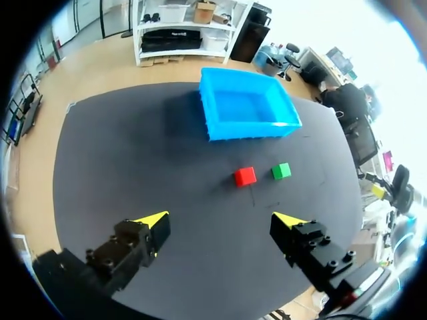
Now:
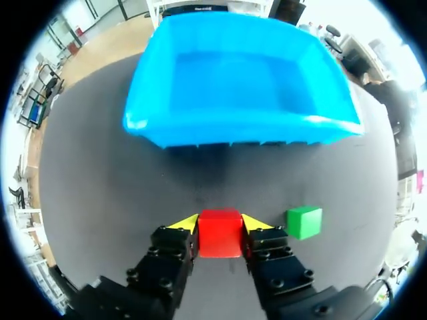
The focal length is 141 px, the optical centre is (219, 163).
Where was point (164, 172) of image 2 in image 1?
[211, 153]
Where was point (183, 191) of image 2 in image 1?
[222, 162]
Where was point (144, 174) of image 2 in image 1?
[199, 155]
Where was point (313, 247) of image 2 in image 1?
[292, 189]
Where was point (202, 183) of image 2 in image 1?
[231, 157]
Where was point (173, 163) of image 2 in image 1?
[215, 149]
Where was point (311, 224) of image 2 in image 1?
[285, 169]
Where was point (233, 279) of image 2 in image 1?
[256, 210]
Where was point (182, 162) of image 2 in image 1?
[219, 148]
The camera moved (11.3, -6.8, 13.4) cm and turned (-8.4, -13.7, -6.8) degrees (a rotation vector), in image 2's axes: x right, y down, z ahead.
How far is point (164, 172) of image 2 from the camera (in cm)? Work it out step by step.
Same point in image 1: (211, 153)
Lens distortion: small
With the camera's turn undone = (211, 153) rotated by (8.4, 13.7, 6.8) degrees = (248, 133)
Disparity in x = 248 - 164 = 84 px
Pixels from centre = 248 - 219 = 29 px
Depth = (focal length * move right - pixels from centre * move ahead) / disparity = (141 * 11.3 - 29 * 13.4) / 84 = (1593.3 - 388.6) / 84 = 1204.7 / 84 = 14.3 cm
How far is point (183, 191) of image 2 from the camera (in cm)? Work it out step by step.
Same point in image 1: (222, 162)
Lens distortion: small
With the camera's turn undone = (222, 162) rotated by (8.4, 13.7, 6.8) degrees = (258, 143)
Disparity in x = 258 - 183 = 75 px
Pixels from centre = 258 - 219 = 39 px
Depth = (focal length * move right - pixels from centre * move ahead) / disparity = (141 * 11.3 - 39 * 13.4) / 75 = (1593.3 - 522.6) / 75 = 1070.7 / 75 = 14.3 cm
